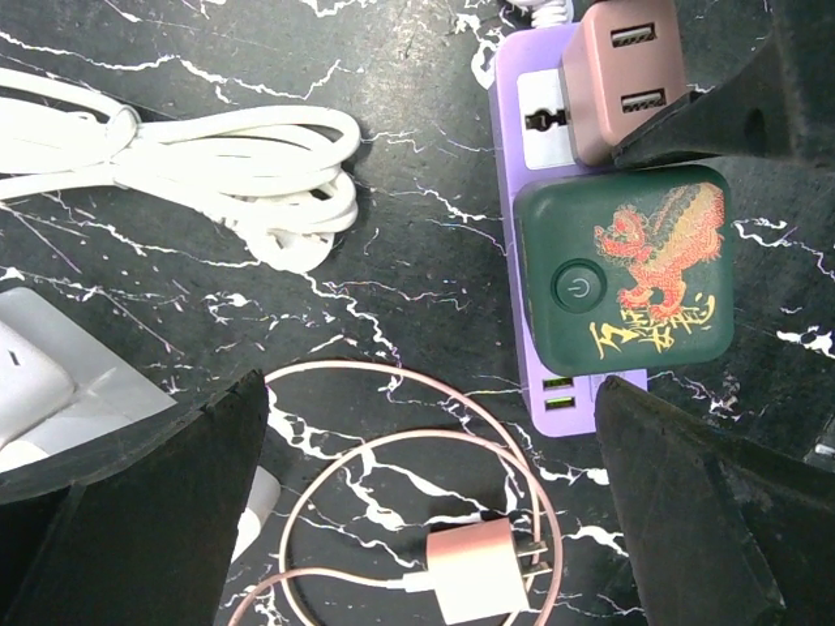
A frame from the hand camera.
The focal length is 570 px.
> To get the dark green cube adapter centred in the shot as soon as possible, should the camera turn left or right?
right
> Taking the dark green cube adapter as zero, is the gripper's sideways error toward the camera's left or right?
left
